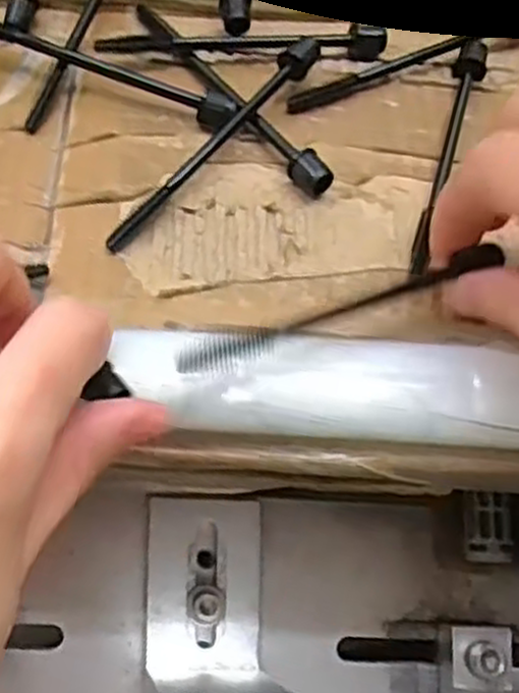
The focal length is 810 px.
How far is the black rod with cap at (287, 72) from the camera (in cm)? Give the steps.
Edges: (108, 250), (316, 41)
Physical span ≈ 9.1 cm
Span in the image = √((316 − 108)² + (250 − 41)²) = 295 px
Distance = focal length × physical span / span in the image = 810 × 9.1 / 295 = 25.0 cm
